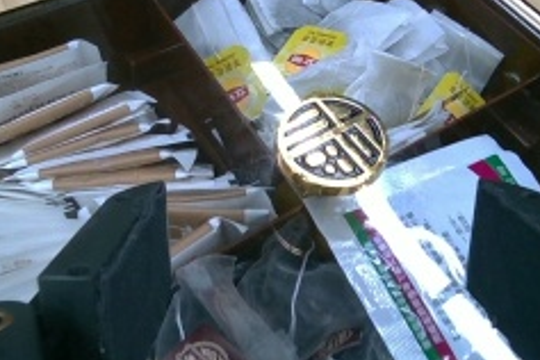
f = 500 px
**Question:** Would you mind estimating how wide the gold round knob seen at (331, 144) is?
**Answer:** A grasp on the gold round knob seen at (331, 144) requires a jaw opening of about 1.4 inches.

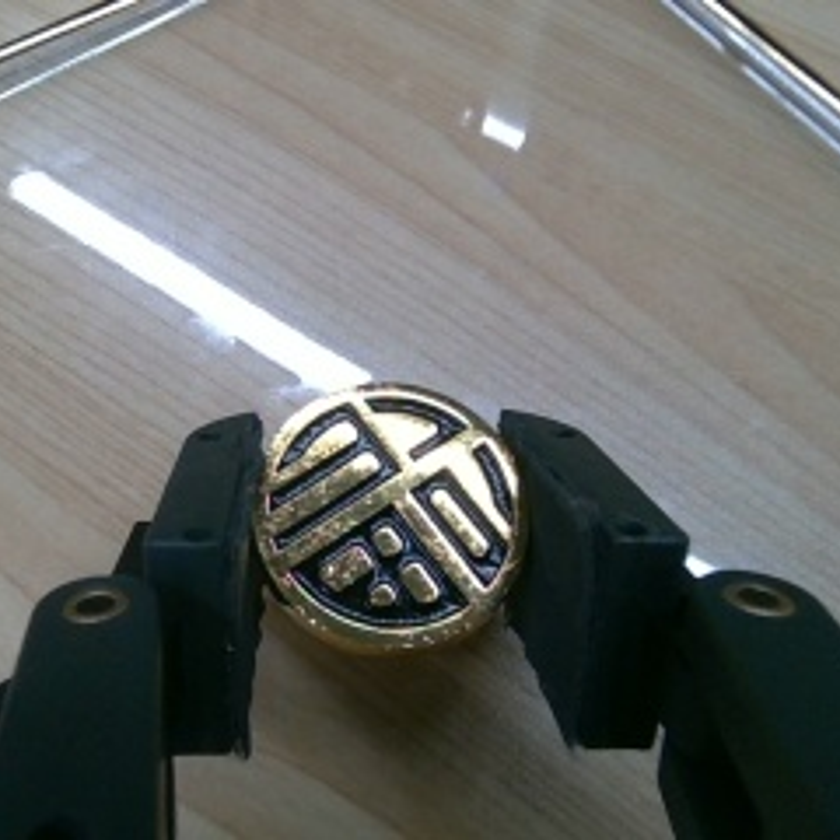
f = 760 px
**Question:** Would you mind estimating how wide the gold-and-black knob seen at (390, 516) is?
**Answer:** A grasp on the gold-and-black knob seen at (390, 516) requires a jaw opening of about 1.1 inches.

